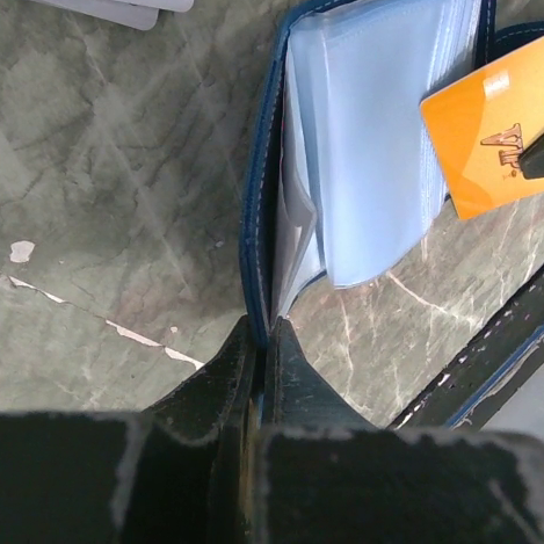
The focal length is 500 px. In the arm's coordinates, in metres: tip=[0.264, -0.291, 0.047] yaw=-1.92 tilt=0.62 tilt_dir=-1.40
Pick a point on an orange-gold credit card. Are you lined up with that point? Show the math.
Orange-gold credit card: at (487, 115)
Spot straight below the gripper: (215, 266)
Offset right in the picture ~ 0.103 m
Offset up in the picture ~ 0.043 m
Picture right, in the arm's axes = (cos(yaw), sin(yaw)) = (cos(-1.92), sin(-1.92)) = (-0.342, -0.940)
Picture up, in the arm's axes = (-sin(yaw), cos(yaw)) = (0.940, -0.342)
Move = offset right * picture right + offset up * picture up = 0.103 * (-0.342, -0.940) + 0.043 * (0.940, -0.342) = (0.005, -0.112) m
Goal = tip + move = (0.264, -0.291) + (0.005, -0.112) = (0.269, -0.403) m
Distance to move = sqrt(0.005**2 + (-0.112)**2) = 0.112 m
Lined up (within 0.02 m)? 0.112 >= 0.02, so no
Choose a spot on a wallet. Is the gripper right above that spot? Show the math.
Wallet: at (375, 45)
Spot straight below the gripper: (215, 266)
Offset right in the picture ~ 0.048 m
Offset up in the picture ~ 0.071 m
Picture right, in the arm's axes = (cos(yaw), sin(yaw)) = (cos(-1.92), sin(-1.92)) = (-0.342, -0.940)
Picture up, in the arm's axes = (-sin(yaw), cos(yaw)) = (0.940, -0.342)
Move = offset right * picture right + offset up * picture up = 0.048 * (-0.342, -0.940) + 0.071 * (0.940, -0.342) = (0.050, -0.069) m
Goal = tip + move = (0.264, -0.291) + (0.050, -0.069) = (0.314, -0.360) m
Distance to move = sqrt(0.050**2 + (-0.069)**2) = 0.085 m
Lined up (within 0.02 m)? 0.085 >= 0.02, so no
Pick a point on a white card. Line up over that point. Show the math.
White card: at (138, 16)
Spot straight below the gripper: (215, 266)
Offset right in the picture ~ -0.017 m
Offset up in the picture ~ 0.081 m
Picture right, in the arm's axes = (cos(yaw), sin(yaw)) = (cos(-1.92), sin(-1.92)) = (-0.342, -0.940)
Picture up, in the arm's axes = (-sin(yaw), cos(yaw)) = (0.940, -0.342)
Move = offset right * picture right + offset up * picture up = -0.017 * (-0.342, -0.940) + 0.081 * (0.940, -0.342) = (0.082, -0.012) m
Goal = tip + move = (0.264, -0.291) + (0.082, -0.012) = (0.346, -0.303) m
Distance to move = sqrt(0.082**2 + (-0.012)**2) = 0.083 m
Already lined up (within 0.02 m)? 0.083 >= 0.02, so no
